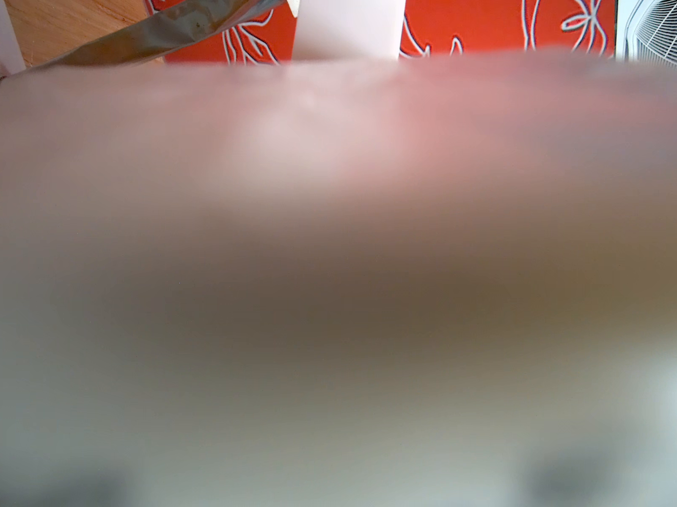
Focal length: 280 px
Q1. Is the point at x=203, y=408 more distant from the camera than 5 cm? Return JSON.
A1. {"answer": true}

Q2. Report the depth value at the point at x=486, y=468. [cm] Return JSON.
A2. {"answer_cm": 6.8}

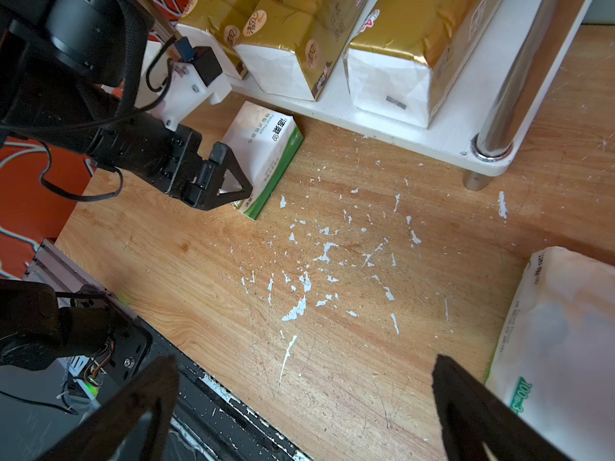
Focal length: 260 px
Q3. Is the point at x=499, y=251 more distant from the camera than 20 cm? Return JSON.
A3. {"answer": true}

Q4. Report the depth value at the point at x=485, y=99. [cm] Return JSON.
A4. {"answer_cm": 23.8}

